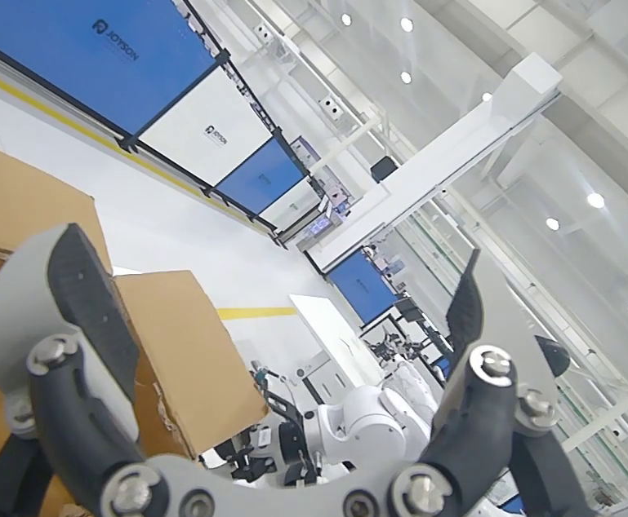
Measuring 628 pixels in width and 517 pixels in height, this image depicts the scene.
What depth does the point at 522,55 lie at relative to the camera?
19.091ft

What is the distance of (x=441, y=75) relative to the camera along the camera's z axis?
6.833 metres

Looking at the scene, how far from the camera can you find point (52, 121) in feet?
7.412

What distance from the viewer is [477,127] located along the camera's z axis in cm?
595.6

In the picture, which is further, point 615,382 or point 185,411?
point 615,382

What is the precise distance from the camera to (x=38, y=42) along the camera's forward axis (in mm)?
2040

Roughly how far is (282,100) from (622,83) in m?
5.193

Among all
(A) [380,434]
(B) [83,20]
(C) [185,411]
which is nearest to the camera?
(C) [185,411]

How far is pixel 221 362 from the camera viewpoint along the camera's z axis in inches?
21.54

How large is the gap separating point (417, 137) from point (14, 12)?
6.763 m

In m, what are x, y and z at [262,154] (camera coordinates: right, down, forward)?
(-0.595, -1.223, 4.494)

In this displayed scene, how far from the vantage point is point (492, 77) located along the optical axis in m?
6.267

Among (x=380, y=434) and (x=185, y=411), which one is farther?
(x=380, y=434)

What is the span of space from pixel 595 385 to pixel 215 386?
29.335 feet

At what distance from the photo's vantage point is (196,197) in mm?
4036

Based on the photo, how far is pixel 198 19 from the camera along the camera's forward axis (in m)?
2.613

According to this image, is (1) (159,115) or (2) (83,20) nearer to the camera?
(2) (83,20)

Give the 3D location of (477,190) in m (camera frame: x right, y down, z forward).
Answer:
(3.262, -1.369, 8.006)

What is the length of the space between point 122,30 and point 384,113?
19.369ft

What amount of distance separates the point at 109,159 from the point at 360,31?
251.15 inches

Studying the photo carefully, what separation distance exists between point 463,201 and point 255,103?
560.3 cm

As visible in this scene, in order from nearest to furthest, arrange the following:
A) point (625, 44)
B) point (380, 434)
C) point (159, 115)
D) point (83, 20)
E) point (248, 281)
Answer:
point (380, 434) < point (83, 20) < point (159, 115) < point (248, 281) < point (625, 44)

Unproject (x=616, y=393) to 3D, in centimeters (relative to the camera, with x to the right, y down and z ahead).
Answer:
(541.8, 243.3, 727.6)
